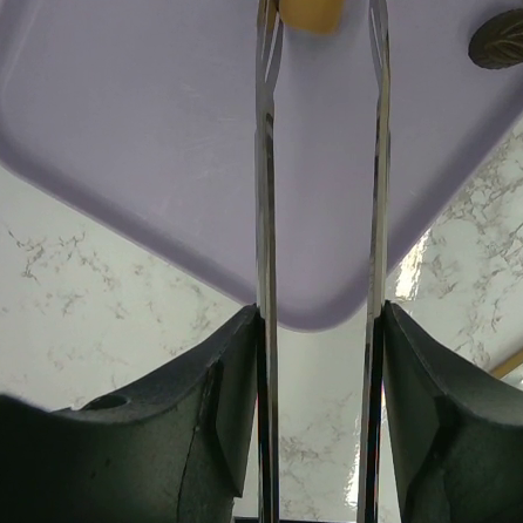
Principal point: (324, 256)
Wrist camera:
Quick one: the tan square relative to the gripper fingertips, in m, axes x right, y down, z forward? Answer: (-0.004, -0.128, 0.046)
